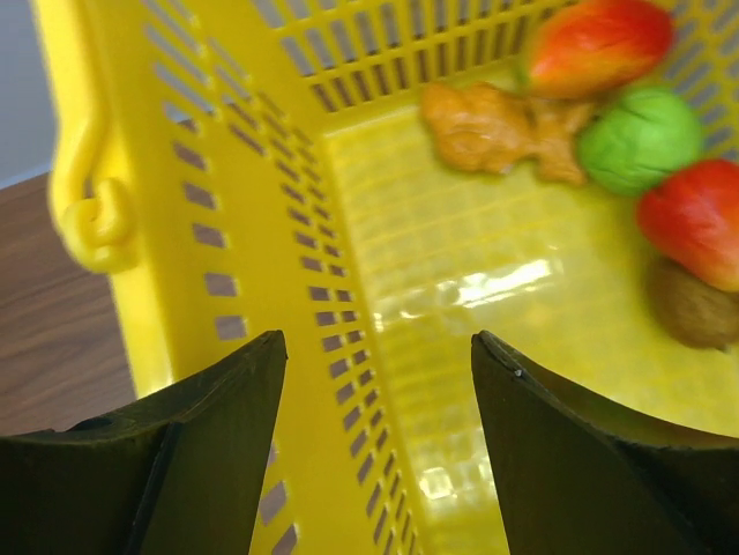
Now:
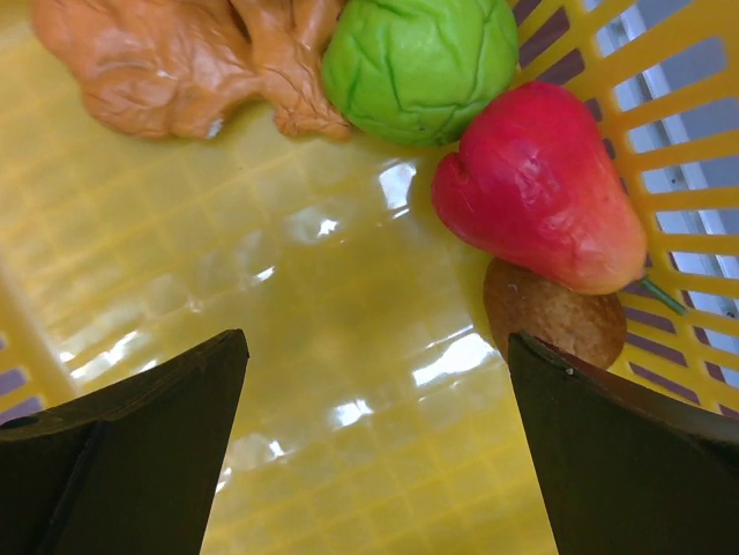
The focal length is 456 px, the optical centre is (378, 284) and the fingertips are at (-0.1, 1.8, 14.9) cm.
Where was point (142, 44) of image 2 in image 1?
[478, 121]
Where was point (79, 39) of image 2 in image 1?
[445, 115]
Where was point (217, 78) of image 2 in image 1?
[517, 142]
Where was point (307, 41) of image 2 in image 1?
[569, 129]
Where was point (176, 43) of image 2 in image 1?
[497, 123]
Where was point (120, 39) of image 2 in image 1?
[467, 117]
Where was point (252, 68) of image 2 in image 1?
[534, 140]
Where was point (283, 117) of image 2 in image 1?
[546, 169]
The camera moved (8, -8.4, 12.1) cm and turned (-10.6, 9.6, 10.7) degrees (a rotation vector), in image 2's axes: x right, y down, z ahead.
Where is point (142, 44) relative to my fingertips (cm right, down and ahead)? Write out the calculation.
Match in image 1: (478, 121)
Lens distortion: small
Corrected for the turn = (478, 121) rotated by (10.6, -9.6, -10.7) degrees = (363, 12)
Parallax in x = 363 − 142 = 221 px
Pixels from centre = 363 − 378 = -15 px
Depth = (focal length × move right − pixels from centre × move ahead) ÷ parallax = (456 × 8 − (-15) × 12.1) ÷ 221 = (3648 − (-181.5)) ÷ 221 = 3829.5 ÷ 221 = 17.3 cm
Right of the camera ≈ -9.1 cm
Down from the camera ≈ -9.2 cm
Offset = (right, down, depth) − fingertips = (-9.1, -9.2, 17.3) − (-0.1, 1.8, 14.9) = (-9.0, -11.0, 2.4) cm
Between the fingers? no
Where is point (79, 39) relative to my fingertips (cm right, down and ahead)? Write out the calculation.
Match in image 1: (445, 115)
Lens distortion: small
Corrected for the turn = (445, 115) rotated by (10.6, -9.6, -10.7) degrees = (327, 9)
Parallax in x = 327 − 79 = 248 px
Pixels from centre = 327 − 378 = -51 px
Depth = (focal length × move right − pixels from centre × move ahead) ÷ parallax = (456 × 8 − (-51) × 12.1) ÷ 248 = (3648 − (-617.1)) ÷ 248 = 4265.1 ÷ 248 = 17.2 cm
Right of the camera ≈ -11.5 cm
Down from the camera ≈ -9.4 cm
Offset = (right, down, depth) − fingertips = (-11.5, -9.4, 17.2) − (-0.1, 1.8, 14.9) = (-11.4, -11.2, 2.3) cm
Between the fingers? no
